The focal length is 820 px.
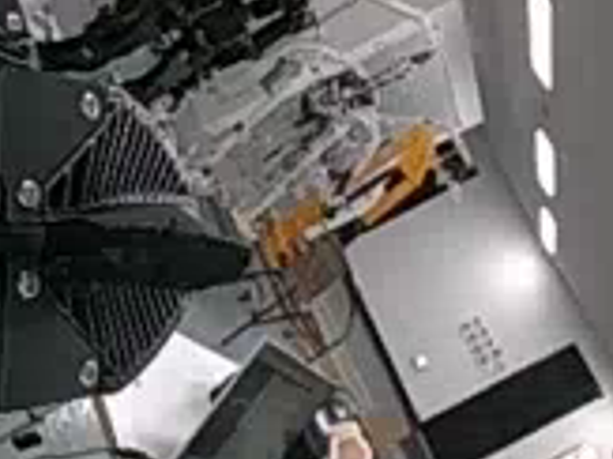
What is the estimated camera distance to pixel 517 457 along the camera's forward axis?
314.93 inches

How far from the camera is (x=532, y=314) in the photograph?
8.368 m

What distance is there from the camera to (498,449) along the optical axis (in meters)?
8.023

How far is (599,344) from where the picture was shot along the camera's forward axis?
27.187ft

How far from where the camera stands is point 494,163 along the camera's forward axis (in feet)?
28.683

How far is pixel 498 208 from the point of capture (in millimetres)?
8643

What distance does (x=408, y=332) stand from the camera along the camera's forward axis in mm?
8429

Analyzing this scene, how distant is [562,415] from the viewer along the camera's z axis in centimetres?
805.9

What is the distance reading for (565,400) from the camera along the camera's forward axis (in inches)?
318.59
